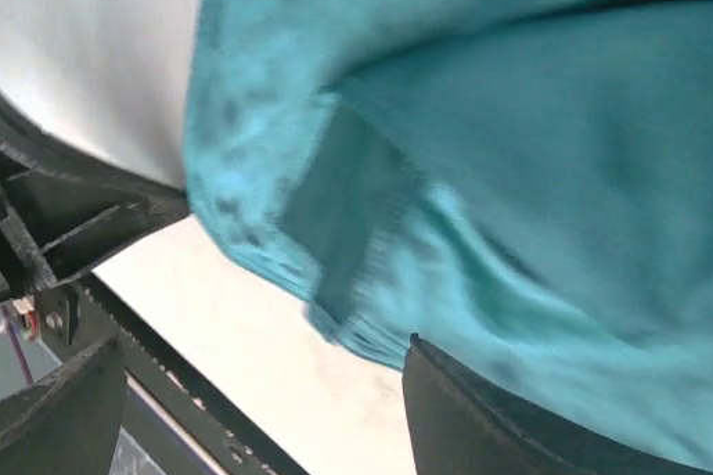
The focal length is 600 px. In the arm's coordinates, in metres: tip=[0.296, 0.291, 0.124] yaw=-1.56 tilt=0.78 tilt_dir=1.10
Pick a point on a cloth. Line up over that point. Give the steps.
Cloth: at (589, 69)
Where the gripper would land: (460, 204)
Gap right in the image ≈ 0.033 m
Gap up in the image ≈ 0.055 m
Image right, in the arm's axes = (cos(yaw), sin(yaw)) = (cos(-1.56), sin(-1.56)) = (0.011, -1.000)
Image up, in the arm's axes = (-sin(yaw), cos(yaw)) = (1.000, 0.011)
Move = gap right × image right + gap up × image up = 0.033 × (0.011, -1.000) + 0.055 × (1.000, 0.011) = (0.055, -0.032) m
Target = tip + move = (0.296, 0.291) + (0.055, -0.032) = (0.351, 0.259) m
Distance to move = √(0.055² + (-0.032)²) = 0.064 m
Lined up to begin with (within 0.02 m)? 0.064 ≥ 0.02, so no
